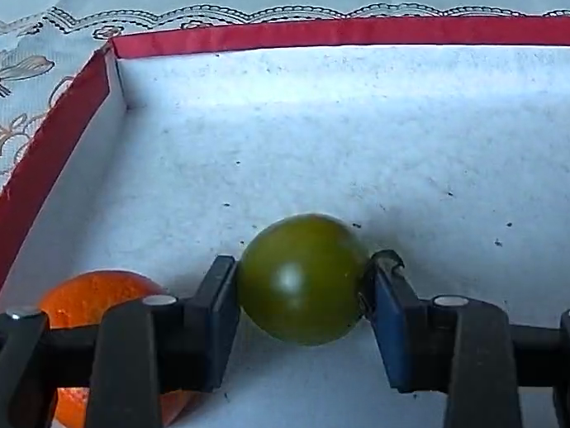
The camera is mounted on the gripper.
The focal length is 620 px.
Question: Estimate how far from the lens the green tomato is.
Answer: 5in

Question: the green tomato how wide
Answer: 1in

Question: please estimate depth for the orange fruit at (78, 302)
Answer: 6in

